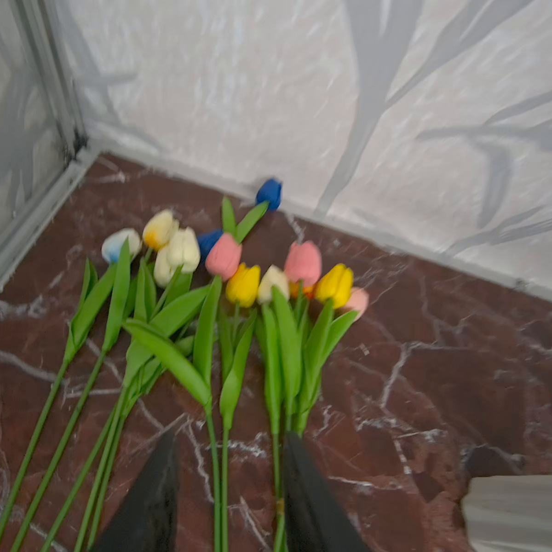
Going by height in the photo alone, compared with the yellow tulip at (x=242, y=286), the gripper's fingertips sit lower.
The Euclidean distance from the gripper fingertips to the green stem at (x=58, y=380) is 25 centimetres.
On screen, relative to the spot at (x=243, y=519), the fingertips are higher.
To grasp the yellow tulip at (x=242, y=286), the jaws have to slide right.
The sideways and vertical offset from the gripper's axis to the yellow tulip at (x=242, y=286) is 2 centimetres to the right and 7 centimetres down.
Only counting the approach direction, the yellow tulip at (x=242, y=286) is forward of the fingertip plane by 23 centimetres.
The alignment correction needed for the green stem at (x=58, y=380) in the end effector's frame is 15 centimetres to the left and 12 centimetres down.
